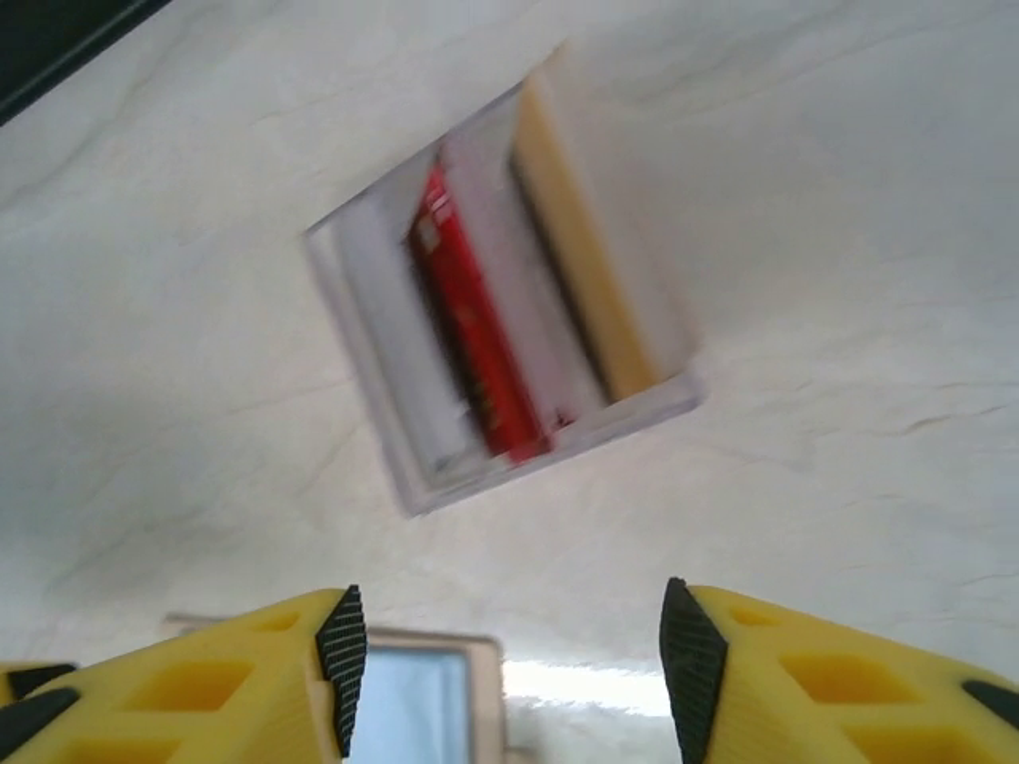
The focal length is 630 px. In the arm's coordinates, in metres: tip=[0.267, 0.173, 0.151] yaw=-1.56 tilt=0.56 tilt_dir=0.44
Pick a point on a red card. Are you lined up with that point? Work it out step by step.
Red card: at (470, 343)
Going straight down, the gripper lands at: (607, 495)
Offset right in the picture ≈ -0.036 m
Offset up in the picture ≈ 0.052 m
Picture right, in the arm's axes = (cos(yaw), sin(yaw)) = (cos(-1.56), sin(-1.56)) = (0.011, -1.000)
Picture up, in the arm's axes = (-sin(yaw), cos(yaw)) = (1.000, 0.011)
Move = offset right × picture right + offset up × picture up = -0.036 × (0.011, -1.000) + 0.052 × (1.000, 0.011) = (0.052, 0.037) m
New position = tip + move = (0.267, 0.173) + (0.052, 0.037) = (0.319, 0.210) m
Length of the move = √(0.052² + 0.037²) = 0.064 m
Lined up (within 0.02 m)? 0.064 ≥ 0.02, so no
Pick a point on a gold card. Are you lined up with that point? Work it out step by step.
Gold card: at (581, 271)
Going straight down, the gripper lands at: (607, 495)
Offset right in the picture ≈ 0.001 m
Offset up in the picture ≈ 0.069 m
Picture right, in the arm's axes = (cos(yaw), sin(yaw)) = (cos(-1.56), sin(-1.56)) = (0.011, -1.000)
Picture up, in the arm's axes = (-sin(yaw), cos(yaw)) = (1.000, 0.011)
Move = offset right × picture right + offset up × picture up = 0.001 × (0.011, -1.000) + 0.069 × (1.000, 0.011) = (0.069, 0.000) m
New position = tip + move = (0.267, 0.173) + (0.069, 0.000) = (0.336, 0.173) m
Length of the move = √(0.069² + 0.000²) = 0.069 m
Lined up (within 0.02 m)? 0.069 ≥ 0.02, so no
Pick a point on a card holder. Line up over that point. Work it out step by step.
Card holder: at (382, 343)
Going straight down, the gripper lands at: (607, 495)
Offset right in the picture ≈ -0.088 m
Offset up in the picture ≈ 0.059 m
Picture right, in the arm's axes = (cos(yaw), sin(yaw)) = (cos(-1.56), sin(-1.56)) = (0.011, -1.000)
Picture up, in the arm's axes = (-sin(yaw), cos(yaw)) = (1.000, 0.011)
Move = offset right × picture right + offset up × picture up = -0.088 × (0.011, -1.000) + 0.059 × (1.000, 0.011) = (0.058, 0.089) m
New position = tip + move = (0.267, 0.173) + (0.058, 0.089) = (0.325, 0.262) m
Length of the move = √(0.058² + 0.089²) = 0.106 m
Already lined up (within 0.02 m)? 0.106 ≥ 0.02, so no
